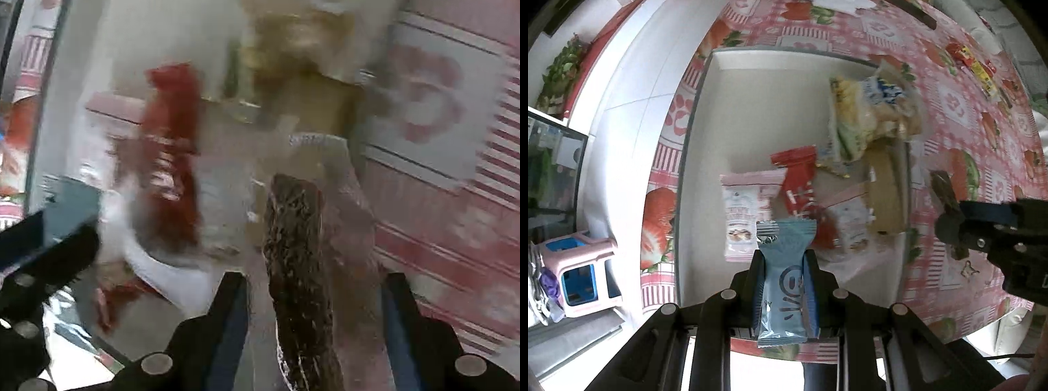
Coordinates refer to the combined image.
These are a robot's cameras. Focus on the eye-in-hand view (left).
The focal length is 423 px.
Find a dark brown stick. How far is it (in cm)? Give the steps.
Location: (301, 283)
Opposite edges: (270, 295), (328, 289)
Size in the image = √((328 - 270)² + (295 - 289)²) = 58 px
True size ≈ 1.7 cm
Depth = focal length · true size / size in the image = 423 · 1.7 / 58 = 12.4 cm
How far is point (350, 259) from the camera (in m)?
0.126
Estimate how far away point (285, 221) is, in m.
0.126
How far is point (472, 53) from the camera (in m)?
0.176
